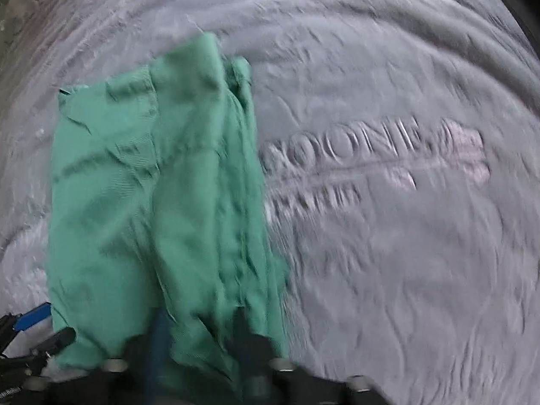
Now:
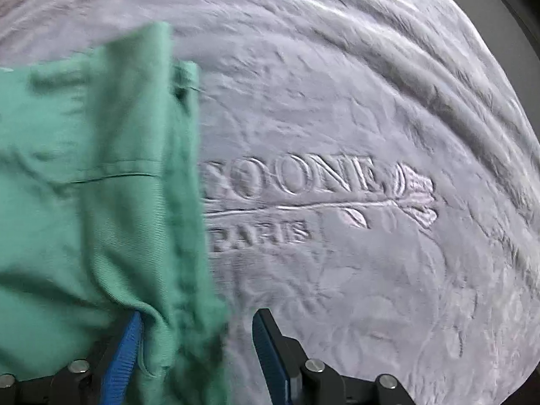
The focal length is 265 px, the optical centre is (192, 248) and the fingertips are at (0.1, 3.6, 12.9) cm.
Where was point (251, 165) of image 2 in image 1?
[305, 139]
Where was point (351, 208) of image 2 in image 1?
[399, 170]
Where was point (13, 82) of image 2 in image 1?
[93, 96]
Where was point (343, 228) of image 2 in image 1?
[391, 189]
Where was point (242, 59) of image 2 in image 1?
[283, 46]
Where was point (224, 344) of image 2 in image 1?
[285, 301]
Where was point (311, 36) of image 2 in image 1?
[340, 10]
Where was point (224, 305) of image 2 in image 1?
[285, 264]
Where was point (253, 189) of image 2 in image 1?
[307, 160]
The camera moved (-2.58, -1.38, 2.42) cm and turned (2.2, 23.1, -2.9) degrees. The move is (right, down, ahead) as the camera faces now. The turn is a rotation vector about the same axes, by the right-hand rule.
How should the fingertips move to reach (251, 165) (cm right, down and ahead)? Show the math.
Same point in image 1: (305, 139)
Lens distortion: too large to triangulate
Depth by eye ≈ 15.7 cm
Right of the camera ≈ 3.7 cm
Down from the camera ≈ -5.2 cm
From the fingertips = (right, down, depth) − fingertips = (3.7, -5.2, 15.7) − (0.1, 3.6, 12.9) = (3.6, -8.8, 2.8) cm
Between the fingers? no
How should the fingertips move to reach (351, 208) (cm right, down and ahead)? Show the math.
Same point in image 1: (399, 170)
Lens distortion: too large to triangulate
Depth by eye ≈ 14.0 cm
Right of the camera ≈ 9.8 cm
Down from the camera ≈ -2.4 cm
From the fingertips = (right, down, depth) − fingertips = (9.8, -2.4, 14.0) − (0.1, 3.6, 12.9) = (9.7, -6.0, 1.1) cm
Between the fingers? no
